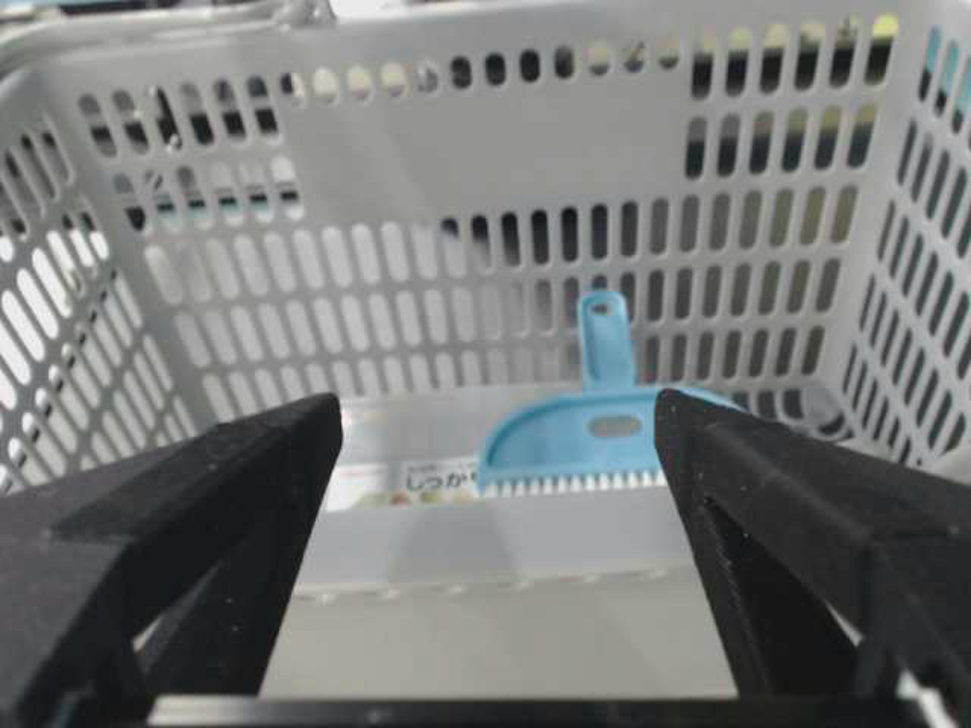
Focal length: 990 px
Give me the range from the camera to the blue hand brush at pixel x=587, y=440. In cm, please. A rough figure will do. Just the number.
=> 41
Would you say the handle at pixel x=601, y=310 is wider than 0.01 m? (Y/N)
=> Y.
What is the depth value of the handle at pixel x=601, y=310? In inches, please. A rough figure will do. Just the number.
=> 19
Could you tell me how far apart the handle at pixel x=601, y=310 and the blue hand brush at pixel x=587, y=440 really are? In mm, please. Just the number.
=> 90
